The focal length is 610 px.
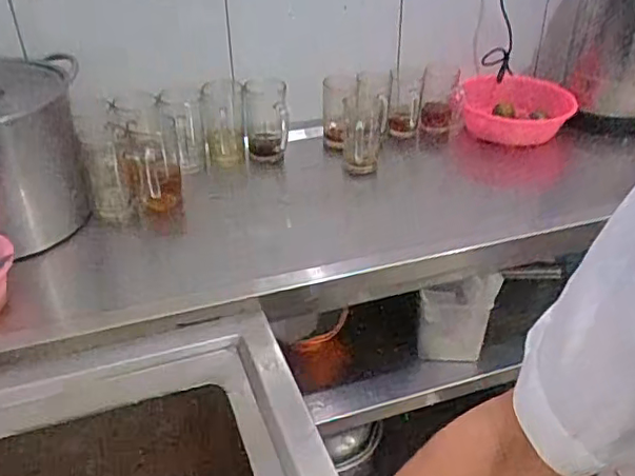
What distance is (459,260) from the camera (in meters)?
1.041

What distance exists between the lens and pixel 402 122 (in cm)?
136.9

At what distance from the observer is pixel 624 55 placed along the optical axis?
1391mm

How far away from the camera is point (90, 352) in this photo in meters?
0.839

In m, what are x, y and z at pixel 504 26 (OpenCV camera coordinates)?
(0.454, -0.511, 1.488)

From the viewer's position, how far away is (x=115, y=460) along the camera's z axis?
83.6cm

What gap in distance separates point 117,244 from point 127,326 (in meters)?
0.297

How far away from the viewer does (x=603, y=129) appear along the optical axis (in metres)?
1.453

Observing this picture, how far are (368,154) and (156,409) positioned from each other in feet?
2.184

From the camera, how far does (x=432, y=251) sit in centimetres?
102.5

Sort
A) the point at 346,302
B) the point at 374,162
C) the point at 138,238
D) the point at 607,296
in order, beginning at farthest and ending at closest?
the point at 374,162 → the point at 138,238 → the point at 346,302 → the point at 607,296

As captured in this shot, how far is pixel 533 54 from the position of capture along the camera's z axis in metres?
1.544

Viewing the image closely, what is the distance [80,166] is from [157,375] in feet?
1.433

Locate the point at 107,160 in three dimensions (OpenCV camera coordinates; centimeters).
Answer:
(-37.1, -13.7, 108.9)

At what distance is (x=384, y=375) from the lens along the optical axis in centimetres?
117.3

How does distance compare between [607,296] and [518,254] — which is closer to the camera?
[607,296]

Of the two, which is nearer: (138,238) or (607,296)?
(607,296)

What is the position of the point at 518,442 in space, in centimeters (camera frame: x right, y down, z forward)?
(12.5, 12.7, 38.1)

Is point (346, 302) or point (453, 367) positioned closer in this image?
point (346, 302)

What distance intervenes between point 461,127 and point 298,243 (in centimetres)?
46.2

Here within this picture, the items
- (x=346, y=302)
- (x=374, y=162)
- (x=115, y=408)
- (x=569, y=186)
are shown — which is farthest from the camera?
(x=569, y=186)

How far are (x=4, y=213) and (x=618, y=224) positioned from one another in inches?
34.78

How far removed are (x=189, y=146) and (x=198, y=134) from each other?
0.053 m
